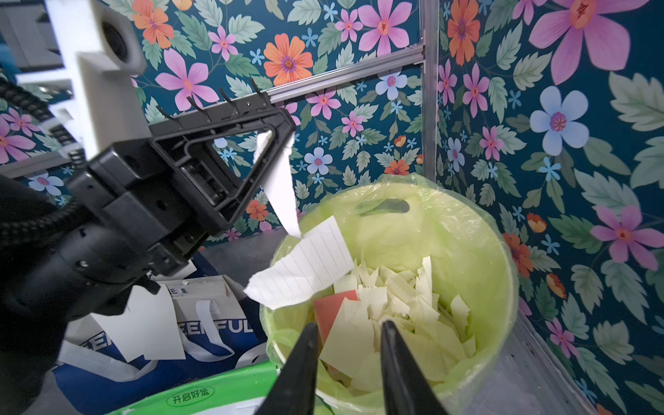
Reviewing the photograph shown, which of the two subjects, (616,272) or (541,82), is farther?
(541,82)

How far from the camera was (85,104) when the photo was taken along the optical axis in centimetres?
12.0

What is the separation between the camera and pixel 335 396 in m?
0.176

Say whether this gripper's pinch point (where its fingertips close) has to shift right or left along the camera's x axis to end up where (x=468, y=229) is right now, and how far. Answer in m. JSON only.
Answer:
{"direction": "right", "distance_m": 0.143}

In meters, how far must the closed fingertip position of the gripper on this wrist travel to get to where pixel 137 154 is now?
0.126

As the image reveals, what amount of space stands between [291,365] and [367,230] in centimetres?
27.4

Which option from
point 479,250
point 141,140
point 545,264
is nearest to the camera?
point 141,140

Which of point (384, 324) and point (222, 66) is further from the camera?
point (222, 66)

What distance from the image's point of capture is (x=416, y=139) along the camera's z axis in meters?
0.692

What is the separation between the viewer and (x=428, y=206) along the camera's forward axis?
0.308 metres

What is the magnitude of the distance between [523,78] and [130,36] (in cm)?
46.7

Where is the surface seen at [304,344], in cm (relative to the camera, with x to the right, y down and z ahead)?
(-1.4, 4.7, 8.3)

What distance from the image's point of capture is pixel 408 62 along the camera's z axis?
0.559 metres

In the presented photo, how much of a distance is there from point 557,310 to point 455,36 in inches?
20.50

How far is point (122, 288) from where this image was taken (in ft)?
0.469

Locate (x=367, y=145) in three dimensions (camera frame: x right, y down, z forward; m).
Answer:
(0.075, -0.157, 0.695)

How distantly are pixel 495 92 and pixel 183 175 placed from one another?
1.629 feet

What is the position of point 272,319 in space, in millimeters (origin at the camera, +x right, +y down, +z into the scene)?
(-68, 107, 226)

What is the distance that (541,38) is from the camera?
1.014ft

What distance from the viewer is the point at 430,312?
0.351 m

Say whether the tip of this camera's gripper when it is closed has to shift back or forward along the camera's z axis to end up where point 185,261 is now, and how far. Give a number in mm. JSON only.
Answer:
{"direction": "forward", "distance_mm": 27}

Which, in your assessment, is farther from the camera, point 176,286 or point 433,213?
point 176,286

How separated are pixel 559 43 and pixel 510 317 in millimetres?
320

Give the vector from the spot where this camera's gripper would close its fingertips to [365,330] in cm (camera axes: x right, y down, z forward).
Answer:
(3.3, 12.5, 24.8)

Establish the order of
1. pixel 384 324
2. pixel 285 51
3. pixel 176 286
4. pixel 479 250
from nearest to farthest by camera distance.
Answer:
pixel 384 324, pixel 479 250, pixel 176 286, pixel 285 51

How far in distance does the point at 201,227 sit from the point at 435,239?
293 millimetres

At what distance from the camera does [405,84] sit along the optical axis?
60.7cm
